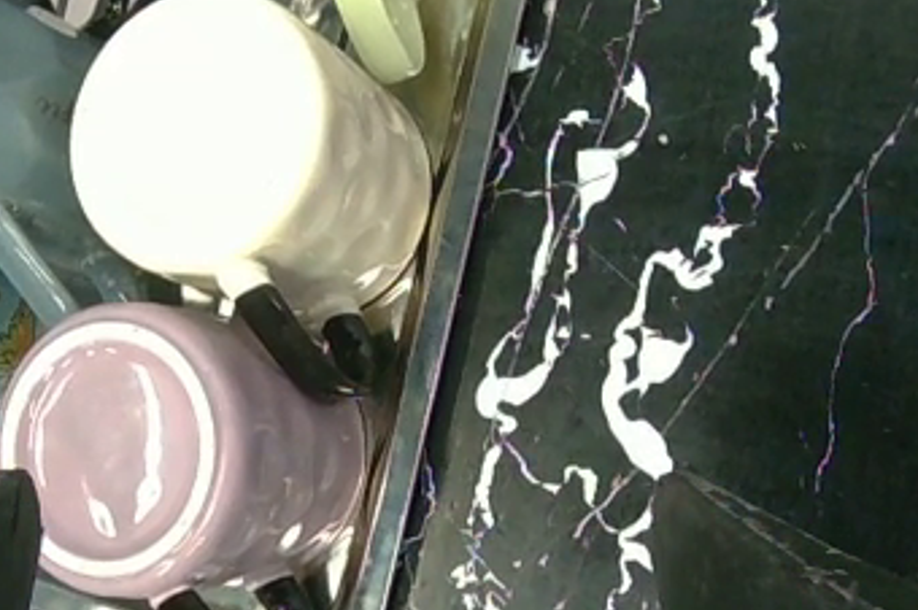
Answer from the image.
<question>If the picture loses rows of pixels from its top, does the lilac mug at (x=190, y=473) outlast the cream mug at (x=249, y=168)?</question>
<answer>yes</answer>
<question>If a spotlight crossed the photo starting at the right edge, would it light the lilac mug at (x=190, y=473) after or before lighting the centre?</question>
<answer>after</answer>
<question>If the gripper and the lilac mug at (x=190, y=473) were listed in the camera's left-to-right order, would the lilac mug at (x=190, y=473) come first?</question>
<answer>yes</answer>
